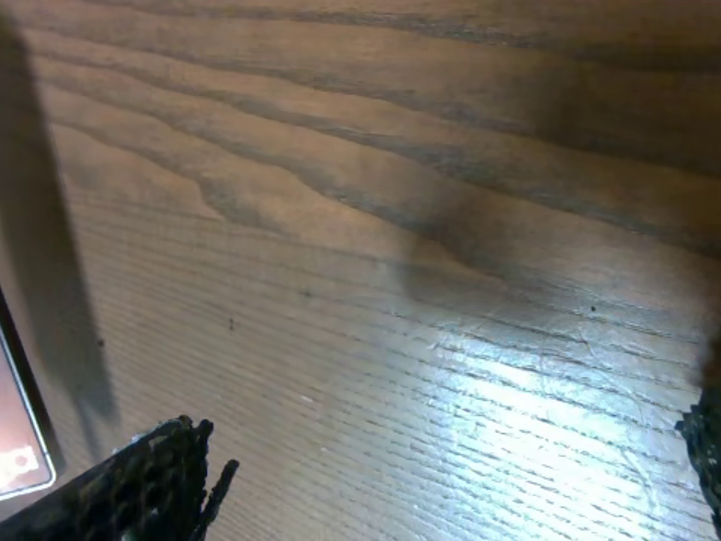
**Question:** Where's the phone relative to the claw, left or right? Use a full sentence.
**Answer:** To center on the phone, the arm must translate left.

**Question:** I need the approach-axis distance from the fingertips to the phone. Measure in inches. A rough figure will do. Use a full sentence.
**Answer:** In the gripper's forward direction, the gap from the tips to the phone measures 3 inches.

